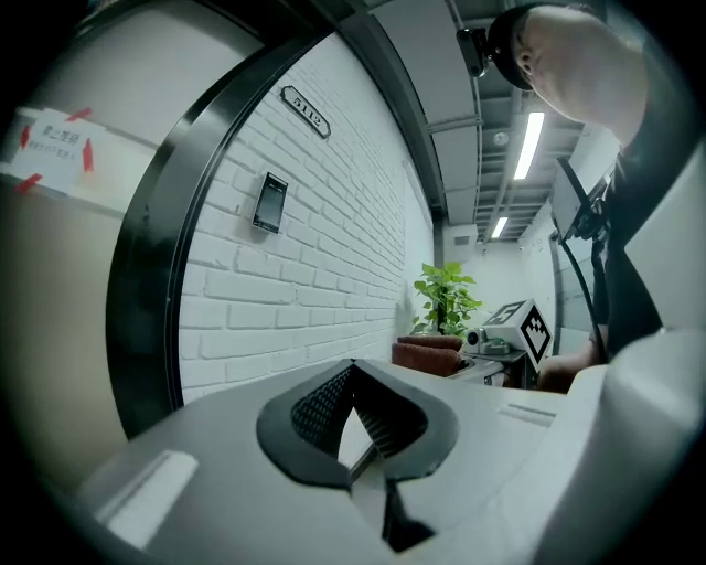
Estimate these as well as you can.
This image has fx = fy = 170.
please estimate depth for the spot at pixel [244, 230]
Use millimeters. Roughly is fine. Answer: 346
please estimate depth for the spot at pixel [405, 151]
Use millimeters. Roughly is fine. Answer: 1817
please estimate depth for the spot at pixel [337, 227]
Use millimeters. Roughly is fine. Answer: 646
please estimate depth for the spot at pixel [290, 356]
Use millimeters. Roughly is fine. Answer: 456
